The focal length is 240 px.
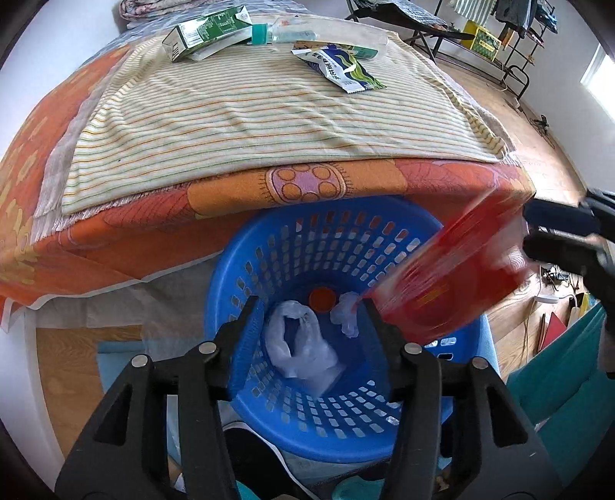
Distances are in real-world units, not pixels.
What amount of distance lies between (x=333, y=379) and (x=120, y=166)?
1.209 feet

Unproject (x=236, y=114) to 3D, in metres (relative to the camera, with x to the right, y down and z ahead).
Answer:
(-0.059, -0.105, 0.169)

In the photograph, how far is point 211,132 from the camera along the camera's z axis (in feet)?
0.521

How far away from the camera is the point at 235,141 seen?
0.158 metres

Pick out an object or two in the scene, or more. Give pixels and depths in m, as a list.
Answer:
- bed (115,230): 0.130 m

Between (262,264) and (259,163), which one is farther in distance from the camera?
(262,264)

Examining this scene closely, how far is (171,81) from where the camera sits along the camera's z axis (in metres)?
0.186

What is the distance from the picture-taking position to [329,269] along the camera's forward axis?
37.3 cm

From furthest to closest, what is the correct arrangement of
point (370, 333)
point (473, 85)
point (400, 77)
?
point (473, 85) > point (400, 77) > point (370, 333)

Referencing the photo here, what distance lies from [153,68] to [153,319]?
1.421 ft

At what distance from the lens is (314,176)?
0.517 feet

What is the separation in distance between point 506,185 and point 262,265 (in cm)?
31.3

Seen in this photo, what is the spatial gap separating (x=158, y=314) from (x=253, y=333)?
15.89 inches

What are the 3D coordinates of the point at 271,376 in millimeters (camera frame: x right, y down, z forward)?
(-47, 173, 269)

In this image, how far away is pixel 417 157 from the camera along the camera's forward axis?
18.3cm

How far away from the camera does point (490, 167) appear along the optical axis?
0.212 meters

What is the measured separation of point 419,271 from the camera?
13.8cm

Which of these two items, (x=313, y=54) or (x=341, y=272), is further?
(x=341, y=272)
